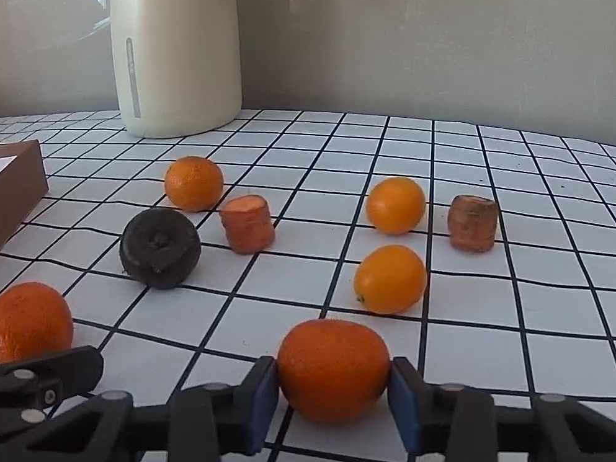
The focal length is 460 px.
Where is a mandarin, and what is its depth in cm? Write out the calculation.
Location: (333, 371)
Endpoints: (333, 319), (333, 425)
Size in pixels = 425 - 319 = 106 px
True size: about 3.2 cm
Depth = focal length * true size / size in pixels = 460 * 3.2 / 106 = 13.9 cm
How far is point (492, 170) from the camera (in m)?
0.358
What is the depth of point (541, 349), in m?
0.190
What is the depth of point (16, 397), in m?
0.108
